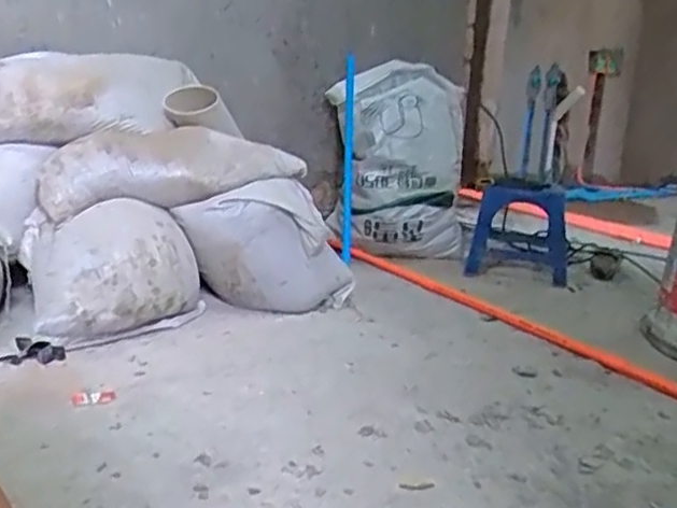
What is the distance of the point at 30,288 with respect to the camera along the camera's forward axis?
128.9 centimetres

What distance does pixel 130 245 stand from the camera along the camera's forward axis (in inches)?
49.61

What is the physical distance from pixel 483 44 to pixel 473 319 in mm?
1412

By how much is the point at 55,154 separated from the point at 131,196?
17.2 centimetres

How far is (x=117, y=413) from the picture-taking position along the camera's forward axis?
1.016 meters

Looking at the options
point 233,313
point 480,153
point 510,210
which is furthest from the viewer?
point 480,153

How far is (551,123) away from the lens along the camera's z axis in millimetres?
2811

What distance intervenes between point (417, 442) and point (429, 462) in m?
0.048

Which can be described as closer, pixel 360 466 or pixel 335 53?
pixel 360 466

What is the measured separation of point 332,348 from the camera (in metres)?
1.286

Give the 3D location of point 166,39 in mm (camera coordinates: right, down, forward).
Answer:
(-388, -484, 1600)

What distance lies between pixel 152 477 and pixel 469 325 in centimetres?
76.5

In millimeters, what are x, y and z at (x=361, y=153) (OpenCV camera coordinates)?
(55, -246, 1737)

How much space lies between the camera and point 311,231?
4.470 feet

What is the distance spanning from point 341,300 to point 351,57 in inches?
26.71

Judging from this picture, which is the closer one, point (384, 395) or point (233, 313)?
point (384, 395)

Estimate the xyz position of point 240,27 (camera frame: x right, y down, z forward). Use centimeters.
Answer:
(-23.0, -53.3, 167.1)

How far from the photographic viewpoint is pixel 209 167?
132.5 centimetres

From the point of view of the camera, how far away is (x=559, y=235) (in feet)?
6.036

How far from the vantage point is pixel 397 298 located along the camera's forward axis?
5.036 feet

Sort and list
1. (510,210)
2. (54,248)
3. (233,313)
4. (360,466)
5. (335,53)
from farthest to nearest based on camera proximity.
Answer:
1. (510,210)
2. (335,53)
3. (233,313)
4. (54,248)
5. (360,466)

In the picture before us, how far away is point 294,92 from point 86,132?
22.55 inches

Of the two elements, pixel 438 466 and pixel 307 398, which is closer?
pixel 438 466
